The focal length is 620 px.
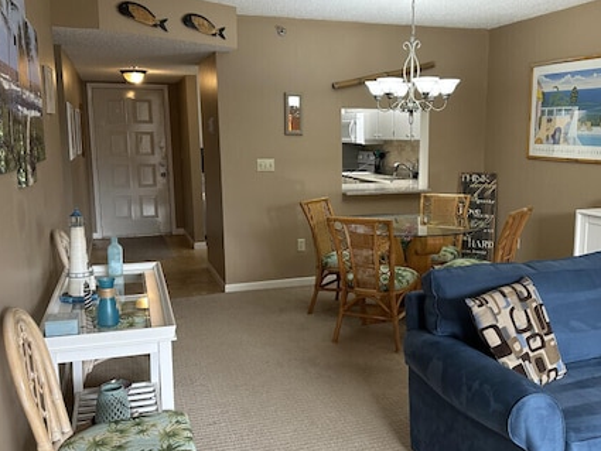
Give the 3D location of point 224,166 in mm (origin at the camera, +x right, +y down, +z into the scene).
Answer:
(-697, -547, 5778)

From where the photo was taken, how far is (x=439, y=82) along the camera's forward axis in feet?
14.2

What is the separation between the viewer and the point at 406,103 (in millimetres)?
4867

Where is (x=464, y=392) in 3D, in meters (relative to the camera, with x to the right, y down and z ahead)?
(0.58, 0.59, 2.13)

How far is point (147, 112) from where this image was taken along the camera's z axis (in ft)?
30.2

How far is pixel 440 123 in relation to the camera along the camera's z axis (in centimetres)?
629

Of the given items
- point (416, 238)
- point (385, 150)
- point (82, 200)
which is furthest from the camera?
point (385, 150)

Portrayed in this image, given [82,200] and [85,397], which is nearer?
[85,397]

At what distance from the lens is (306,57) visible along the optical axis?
19.3ft

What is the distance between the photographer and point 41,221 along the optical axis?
3.29 meters

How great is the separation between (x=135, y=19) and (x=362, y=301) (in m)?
2.68

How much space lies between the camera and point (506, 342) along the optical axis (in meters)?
2.28

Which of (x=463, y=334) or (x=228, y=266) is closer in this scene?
(x=463, y=334)

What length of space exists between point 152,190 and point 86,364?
6449 mm

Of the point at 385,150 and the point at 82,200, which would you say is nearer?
the point at 82,200

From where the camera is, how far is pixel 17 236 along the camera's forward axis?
2.46m

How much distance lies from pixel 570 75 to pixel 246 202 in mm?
3099

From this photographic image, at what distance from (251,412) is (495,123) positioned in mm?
4231

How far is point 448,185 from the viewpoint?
6.41m

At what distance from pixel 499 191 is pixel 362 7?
2.33 m

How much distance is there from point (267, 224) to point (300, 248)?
408 millimetres

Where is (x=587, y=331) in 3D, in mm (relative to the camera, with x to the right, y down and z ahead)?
(1264, 467, 2608)

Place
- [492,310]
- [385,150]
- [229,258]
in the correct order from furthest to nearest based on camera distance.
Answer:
[385,150]
[229,258]
[492,310]
